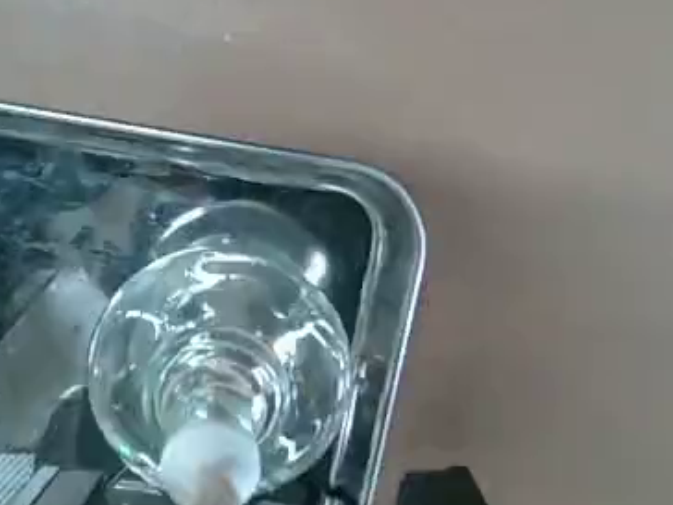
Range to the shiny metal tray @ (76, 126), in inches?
Approximately 9 in.

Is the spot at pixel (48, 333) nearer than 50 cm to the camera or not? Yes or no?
Yes

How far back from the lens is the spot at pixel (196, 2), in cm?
About 23 cm.

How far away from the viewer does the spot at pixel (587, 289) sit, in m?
Around 0.26 m.

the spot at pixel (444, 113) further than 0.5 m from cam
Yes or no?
No

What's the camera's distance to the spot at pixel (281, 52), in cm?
The camera is 23 cm from the spot at pixel (281, 52).

